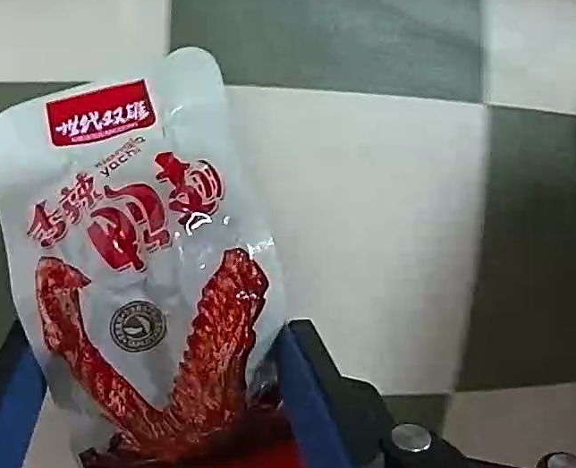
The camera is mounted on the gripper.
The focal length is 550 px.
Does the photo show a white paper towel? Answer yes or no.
no
